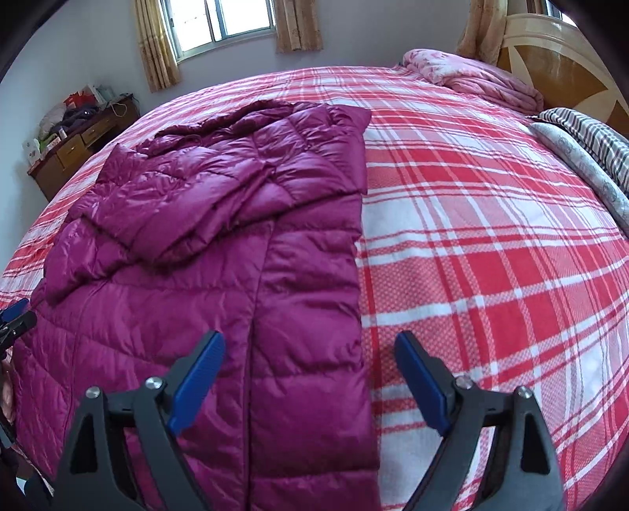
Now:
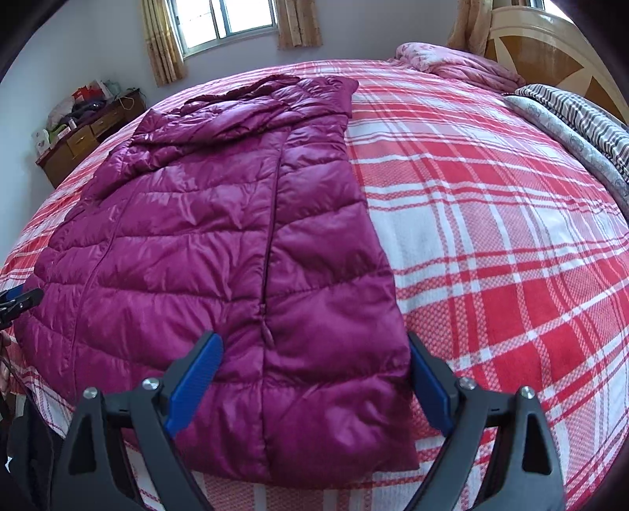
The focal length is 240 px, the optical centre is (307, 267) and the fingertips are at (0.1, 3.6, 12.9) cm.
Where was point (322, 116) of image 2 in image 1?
[322, 204]
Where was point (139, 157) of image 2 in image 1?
[84, 253]
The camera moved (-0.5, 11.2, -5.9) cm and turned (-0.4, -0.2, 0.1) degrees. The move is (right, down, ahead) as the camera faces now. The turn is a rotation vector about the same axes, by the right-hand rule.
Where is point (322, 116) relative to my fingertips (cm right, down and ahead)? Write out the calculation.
In image 1: (322, 204)
Lens distortion: too large to triangulate
Depth ≈ 21.1 cm
Right of the camera ≈ 1.6 cm
Down from the camera ≈ -15.4 cm
From the fingertips = (right, down, depth) − fingertips = (1.6, -15.4, 21.1) − (0.1, 3.6, 12.9) = (1.5, -19.0, 8.2) cm
Between the fingers? no
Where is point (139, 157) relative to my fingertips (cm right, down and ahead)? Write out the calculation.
In image 1: (84, 253)
Lens distortion: too large to triangulate
Depth ≈ 20.3 cm
Right of the camera ≈ -19.1 cm
Down from the camera ≈ -12.6 cm
From the fingertips = (right, down, depth) − fingertips = (-19.1, -12.6, 20.3) − (0.1, 3.6, 12.9) = (-19.2, -16.2, 7.4) cm
Between the fingers? no
